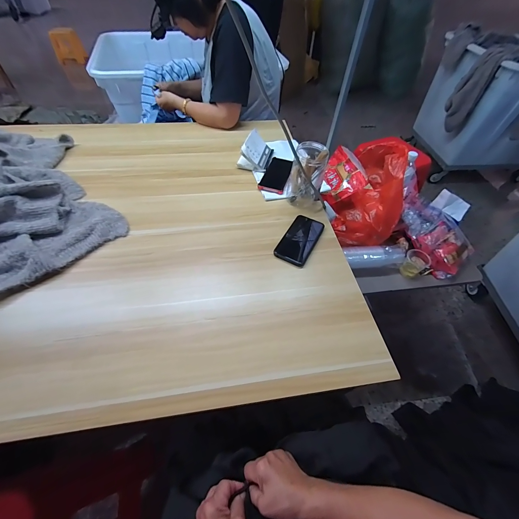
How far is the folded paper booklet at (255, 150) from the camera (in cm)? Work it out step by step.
Edge pixels: (256, 129), (239, 167)
True size ≈ 13.6 cm
Size in pixels = sqrt((256 - 239)^2 + (167 - 129)^2) = 42 px
Focal length ≈ 250 px
Depth = focal length * true size / size in pixels = 250 * 13.6 / 42 = 81.0 cm
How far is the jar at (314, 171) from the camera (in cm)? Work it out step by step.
Edge pixels: (314, 141), (298, 206)
True size ≈ 17.8 cm
Size in pixels = sqrt((314 - 298)^2 + (206 - 141)^2) = 67 px
Depth = focal length * true size / size in pixels = 250 * 17.8 / 67 = 66.4 cm
